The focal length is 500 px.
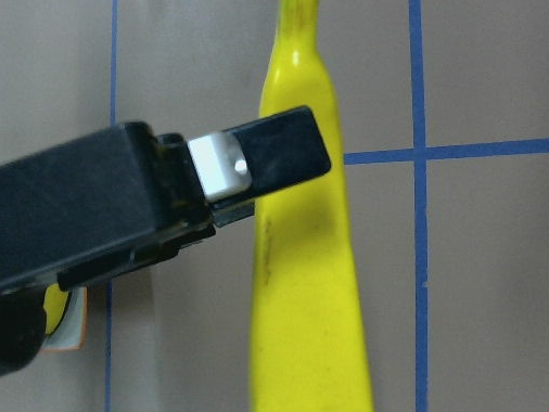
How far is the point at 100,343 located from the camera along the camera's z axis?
2.124 ft

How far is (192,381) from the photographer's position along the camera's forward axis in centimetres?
54.9

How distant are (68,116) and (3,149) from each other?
0.189m

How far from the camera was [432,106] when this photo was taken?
0.395 meters

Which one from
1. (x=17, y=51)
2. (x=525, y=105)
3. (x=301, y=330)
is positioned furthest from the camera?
(x=17, y=51)

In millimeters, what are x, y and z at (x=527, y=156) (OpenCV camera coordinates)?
(179, -35, 355)

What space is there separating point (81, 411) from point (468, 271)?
541mm

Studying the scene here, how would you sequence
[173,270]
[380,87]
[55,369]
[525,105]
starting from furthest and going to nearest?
[55,369], [173,270], [380,87], [525,105]

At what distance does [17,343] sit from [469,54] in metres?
0.354

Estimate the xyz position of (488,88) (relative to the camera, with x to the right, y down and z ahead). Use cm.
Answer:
(15.9, -8.7, 37.0)

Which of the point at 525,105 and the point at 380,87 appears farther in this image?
the point at 380,87

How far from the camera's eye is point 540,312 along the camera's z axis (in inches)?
13.83

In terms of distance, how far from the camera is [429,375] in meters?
0.397

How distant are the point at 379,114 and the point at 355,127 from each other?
0.024 m

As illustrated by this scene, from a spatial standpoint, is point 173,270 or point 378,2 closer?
point 378,2

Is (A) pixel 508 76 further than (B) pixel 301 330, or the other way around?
(A) pixel 508 76

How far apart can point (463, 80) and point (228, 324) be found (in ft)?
1.058

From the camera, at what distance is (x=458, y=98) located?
15.08 inches

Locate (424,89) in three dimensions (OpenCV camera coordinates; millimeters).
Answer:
(120, -93, 398)

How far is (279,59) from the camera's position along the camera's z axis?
0.606ft

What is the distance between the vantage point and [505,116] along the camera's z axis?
0.363 metres

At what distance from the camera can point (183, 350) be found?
55.7cm

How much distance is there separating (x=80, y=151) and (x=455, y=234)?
0.322 meters
